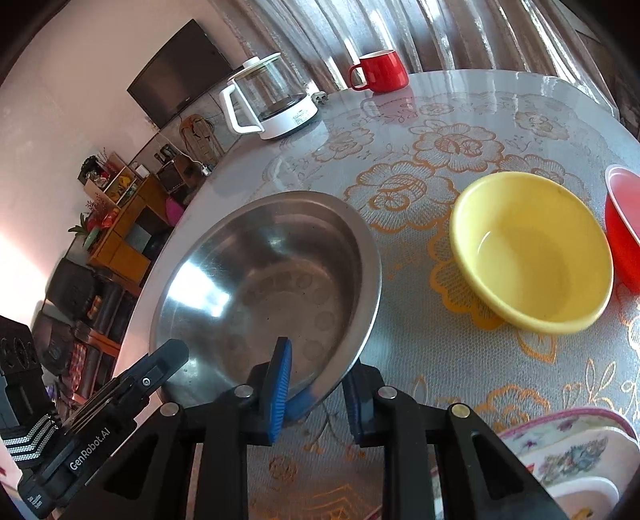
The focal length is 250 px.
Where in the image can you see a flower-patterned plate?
[572, 452]

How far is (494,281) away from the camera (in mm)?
130

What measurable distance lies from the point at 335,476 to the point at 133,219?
2.831 m

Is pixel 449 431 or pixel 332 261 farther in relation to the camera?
pixel 332 261

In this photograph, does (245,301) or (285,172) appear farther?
(285,172)

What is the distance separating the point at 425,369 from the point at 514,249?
0.105 metres

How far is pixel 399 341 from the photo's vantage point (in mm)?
144

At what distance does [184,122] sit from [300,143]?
78.00 inches

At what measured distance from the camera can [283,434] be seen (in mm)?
141

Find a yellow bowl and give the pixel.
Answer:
[532, 248]

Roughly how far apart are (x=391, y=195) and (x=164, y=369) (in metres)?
0.232

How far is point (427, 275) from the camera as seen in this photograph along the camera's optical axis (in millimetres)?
159

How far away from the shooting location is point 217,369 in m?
0.157

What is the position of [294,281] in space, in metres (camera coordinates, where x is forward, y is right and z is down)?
(0.173, -0.014, 0.001)

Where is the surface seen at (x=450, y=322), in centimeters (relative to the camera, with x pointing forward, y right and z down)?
(13.5, 8.4, 2.7)

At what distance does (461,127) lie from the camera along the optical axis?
0.748ft

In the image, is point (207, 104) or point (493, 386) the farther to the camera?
point (207, 104)

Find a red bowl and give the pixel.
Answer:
(621, 227)

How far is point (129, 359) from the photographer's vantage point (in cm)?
27.5

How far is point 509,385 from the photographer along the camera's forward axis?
3.82 inches
